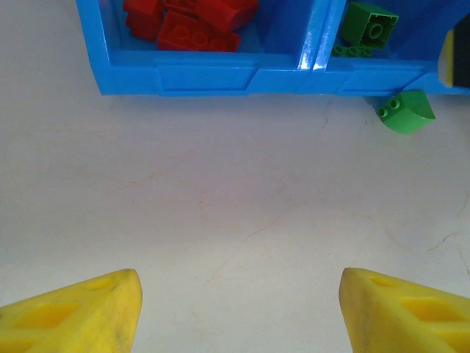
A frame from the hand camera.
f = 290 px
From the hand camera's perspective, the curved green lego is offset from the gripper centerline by 1.1 cm up.
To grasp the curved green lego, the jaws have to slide right.
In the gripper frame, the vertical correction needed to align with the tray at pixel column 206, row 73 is 4.9 cm up.
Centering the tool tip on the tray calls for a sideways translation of 2.3 cm left.
